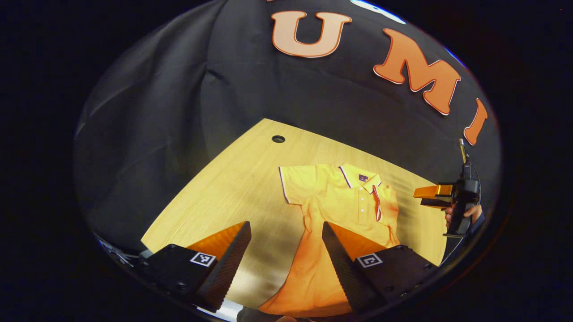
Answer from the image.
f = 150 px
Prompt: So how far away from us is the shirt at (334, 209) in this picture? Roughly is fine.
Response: 35 centimeters

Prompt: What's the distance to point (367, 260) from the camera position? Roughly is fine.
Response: 6 centimeters

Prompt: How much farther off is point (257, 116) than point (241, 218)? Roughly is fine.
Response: 39 centimeters

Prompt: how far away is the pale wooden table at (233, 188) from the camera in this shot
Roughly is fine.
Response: 36 centimeters

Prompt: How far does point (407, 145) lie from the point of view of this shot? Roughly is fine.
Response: 48 centimeters

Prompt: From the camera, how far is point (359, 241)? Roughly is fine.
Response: 10 centimeters

